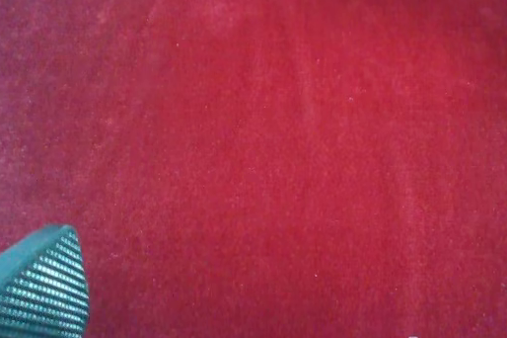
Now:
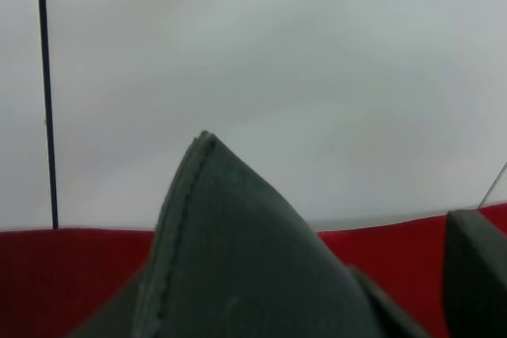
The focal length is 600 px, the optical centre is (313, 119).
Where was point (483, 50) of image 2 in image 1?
out of view
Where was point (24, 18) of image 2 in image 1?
out of view
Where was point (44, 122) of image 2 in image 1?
out of view
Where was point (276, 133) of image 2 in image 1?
out of view
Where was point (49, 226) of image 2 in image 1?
out of view
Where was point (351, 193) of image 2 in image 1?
out of view
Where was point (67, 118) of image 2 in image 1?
out of view
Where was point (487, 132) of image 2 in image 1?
out of view
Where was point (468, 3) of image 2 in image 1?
out of view
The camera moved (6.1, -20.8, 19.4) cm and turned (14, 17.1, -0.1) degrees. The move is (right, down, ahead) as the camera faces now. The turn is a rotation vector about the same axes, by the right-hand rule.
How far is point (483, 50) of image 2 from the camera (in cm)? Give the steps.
Same point in image 1: out of view, so can't triangulate
Estimated depth ≈ 42.7 cm
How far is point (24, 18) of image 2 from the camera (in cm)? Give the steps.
Same point in image 1: out of view, so can't triangulate
Estimated depth ≈ 33.2 cm
